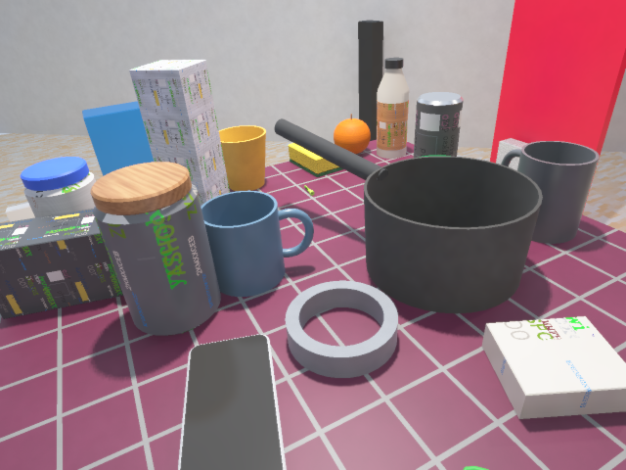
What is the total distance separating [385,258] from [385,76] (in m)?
0.406

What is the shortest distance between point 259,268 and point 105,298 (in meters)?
0.175

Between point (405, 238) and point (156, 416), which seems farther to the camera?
point (405, 238)

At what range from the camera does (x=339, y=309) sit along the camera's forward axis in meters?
0.424

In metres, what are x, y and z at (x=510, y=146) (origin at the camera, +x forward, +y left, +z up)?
(1.796, -0.829, 0.372)

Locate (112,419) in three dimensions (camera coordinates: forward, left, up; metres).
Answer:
(0.332, 0.156, -0.143)

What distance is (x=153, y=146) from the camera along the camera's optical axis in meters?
0.575

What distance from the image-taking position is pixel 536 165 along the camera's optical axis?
0.469m

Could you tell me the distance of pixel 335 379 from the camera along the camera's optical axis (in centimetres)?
35.1

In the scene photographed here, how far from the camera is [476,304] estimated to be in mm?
404

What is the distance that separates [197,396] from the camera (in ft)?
1.103

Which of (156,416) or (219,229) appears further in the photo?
(219,229)

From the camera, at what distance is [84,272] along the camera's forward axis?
1.449 ft

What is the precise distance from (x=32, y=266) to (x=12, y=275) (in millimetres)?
22

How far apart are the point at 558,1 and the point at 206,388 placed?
1809mm

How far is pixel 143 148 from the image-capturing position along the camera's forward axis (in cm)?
198.4

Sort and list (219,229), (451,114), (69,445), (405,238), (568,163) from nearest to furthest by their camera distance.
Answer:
(69,445) < (405,238) < (219,229) < (568,163) < (451,114)

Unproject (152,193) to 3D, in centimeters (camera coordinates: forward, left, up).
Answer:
(33.8, 12.7, 3.3)

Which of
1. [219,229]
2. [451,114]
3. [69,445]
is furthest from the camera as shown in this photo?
[451,114]

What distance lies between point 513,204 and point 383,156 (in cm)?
33.0

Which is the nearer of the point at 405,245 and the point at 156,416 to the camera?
the point at 156,416

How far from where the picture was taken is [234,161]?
64.5 centimetres

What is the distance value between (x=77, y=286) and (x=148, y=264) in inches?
5.59
